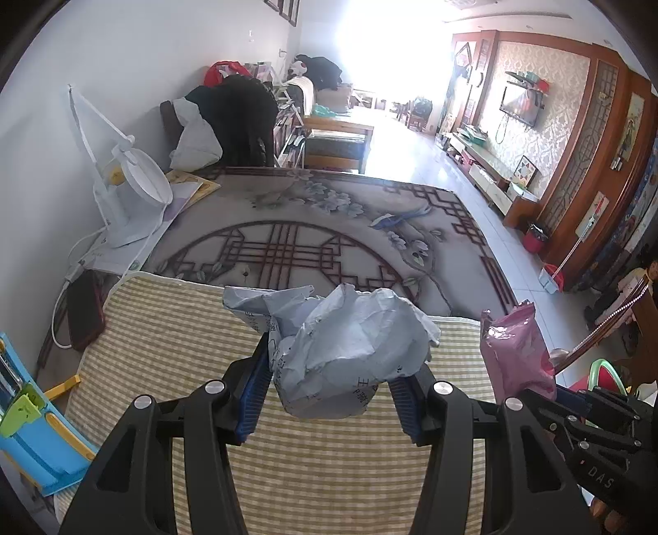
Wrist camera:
Which lies at a shorter distance from the camera: point x=384, y=180 or point x=262, y=243?
point x=262, y=243
Looking at this photo, what's the depth of point x=174, y=394, in inches?
9.3
Find the depth of point x=490, y=110. (in inches)
96.6
Measure how much further back point x=329, y=87 is relative to point x=376, y=346. (in inches)
94.1
Point x=506, y=251: less than 150in from camera? (yes/no)
yes
